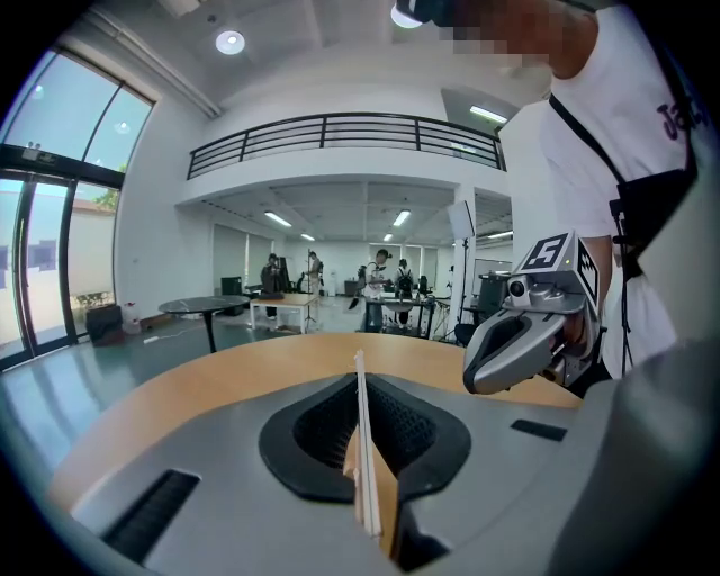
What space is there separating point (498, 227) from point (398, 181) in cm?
359.5

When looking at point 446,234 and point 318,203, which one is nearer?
point 318,203

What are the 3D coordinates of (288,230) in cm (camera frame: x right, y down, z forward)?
(-203.3, -184.6, 465.5)

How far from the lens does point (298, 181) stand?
212.3cm

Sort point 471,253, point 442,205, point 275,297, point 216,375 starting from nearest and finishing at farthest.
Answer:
point 216,375
point 471,253
point 275,297
point 442,205

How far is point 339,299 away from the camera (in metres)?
4.889

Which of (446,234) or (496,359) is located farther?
(446,234)

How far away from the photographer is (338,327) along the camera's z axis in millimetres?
3389

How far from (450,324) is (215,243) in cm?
517.7

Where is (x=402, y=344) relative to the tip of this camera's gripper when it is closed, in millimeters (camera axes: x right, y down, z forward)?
(134, 113, 414)

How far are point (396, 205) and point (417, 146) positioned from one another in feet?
4.215

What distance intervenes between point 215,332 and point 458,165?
14.852 ft

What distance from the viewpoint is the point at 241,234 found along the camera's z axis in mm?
4220

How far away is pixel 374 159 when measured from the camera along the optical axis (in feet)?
6.256

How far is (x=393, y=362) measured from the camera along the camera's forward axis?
423mm

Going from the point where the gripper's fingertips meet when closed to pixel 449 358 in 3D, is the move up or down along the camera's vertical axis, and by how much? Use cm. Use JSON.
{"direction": "down", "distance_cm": 13.4}

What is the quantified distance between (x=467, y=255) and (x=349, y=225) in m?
3.291

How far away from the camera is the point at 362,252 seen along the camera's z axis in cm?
477.1

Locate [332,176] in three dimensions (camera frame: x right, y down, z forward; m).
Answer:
(-0.339, -1.565, 2.016)

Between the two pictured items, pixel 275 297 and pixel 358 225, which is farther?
pixel 358 225

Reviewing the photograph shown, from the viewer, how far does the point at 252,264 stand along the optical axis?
4873mm

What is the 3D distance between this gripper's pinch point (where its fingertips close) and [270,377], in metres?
0.326

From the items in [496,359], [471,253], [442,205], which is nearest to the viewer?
[496,359]

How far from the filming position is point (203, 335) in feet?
6.672

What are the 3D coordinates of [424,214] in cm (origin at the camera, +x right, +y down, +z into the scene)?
(162.0, -190.6, 377.5)

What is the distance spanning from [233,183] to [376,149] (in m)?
2.169

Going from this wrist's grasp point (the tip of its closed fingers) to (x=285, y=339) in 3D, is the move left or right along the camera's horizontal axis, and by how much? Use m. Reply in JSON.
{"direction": "left", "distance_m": 0.241}
